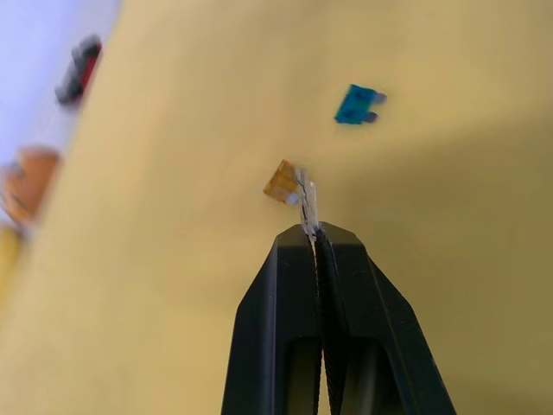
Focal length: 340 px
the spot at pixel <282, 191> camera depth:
160 mm.
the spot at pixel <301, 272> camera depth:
68 mm.
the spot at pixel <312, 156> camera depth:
160 mm.
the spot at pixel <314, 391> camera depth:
60 mm.
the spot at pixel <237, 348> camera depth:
61 mm.
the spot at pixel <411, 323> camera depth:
63 mm.
